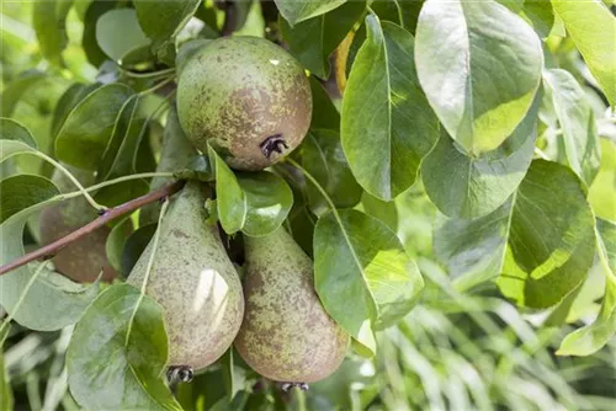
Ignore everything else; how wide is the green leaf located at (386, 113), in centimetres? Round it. roughly 4 centimetres
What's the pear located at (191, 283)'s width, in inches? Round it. Approximately 2 inches.
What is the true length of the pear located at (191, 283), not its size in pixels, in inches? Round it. Around 3 inches, longest side.
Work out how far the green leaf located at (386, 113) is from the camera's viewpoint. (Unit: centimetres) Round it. Maybe 63 centimetres.
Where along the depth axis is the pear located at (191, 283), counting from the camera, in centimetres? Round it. Roughly 62 centimetres from the viewpoint.
